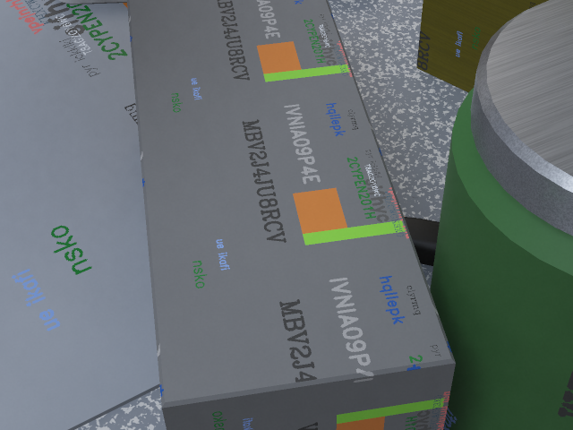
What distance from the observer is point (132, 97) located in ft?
1.28

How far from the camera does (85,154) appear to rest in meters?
0.37

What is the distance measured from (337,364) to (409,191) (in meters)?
0.15

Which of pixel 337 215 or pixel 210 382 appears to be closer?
pixel 210 382

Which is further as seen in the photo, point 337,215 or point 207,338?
point 337,215

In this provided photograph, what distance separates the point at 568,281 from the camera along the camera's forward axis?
7.67 inches

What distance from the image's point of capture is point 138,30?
303mm

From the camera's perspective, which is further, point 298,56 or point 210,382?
point 298,56

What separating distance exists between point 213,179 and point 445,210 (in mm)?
64

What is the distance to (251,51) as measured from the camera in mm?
294

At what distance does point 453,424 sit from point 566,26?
11.2cm

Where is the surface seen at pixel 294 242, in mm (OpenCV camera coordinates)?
(2, 7, 237)

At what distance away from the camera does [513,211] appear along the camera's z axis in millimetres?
201

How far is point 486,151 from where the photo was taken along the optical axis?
0.670 ft

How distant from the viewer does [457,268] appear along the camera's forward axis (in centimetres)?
22.7

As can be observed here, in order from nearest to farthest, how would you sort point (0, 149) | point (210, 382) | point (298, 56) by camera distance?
point (210, 382)
point (298, 56)
point (0, 149)

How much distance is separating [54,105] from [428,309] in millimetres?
221

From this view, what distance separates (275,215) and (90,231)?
115 millimetres

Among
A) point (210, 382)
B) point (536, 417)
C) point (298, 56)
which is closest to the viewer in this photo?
point (210, 382)

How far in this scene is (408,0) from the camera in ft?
1.44

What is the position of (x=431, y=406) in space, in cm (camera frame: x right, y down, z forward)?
(3.4, 4.6, 22.3)

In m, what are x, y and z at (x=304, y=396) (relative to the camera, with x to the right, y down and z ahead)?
(0.004, 0.041, 0.211)
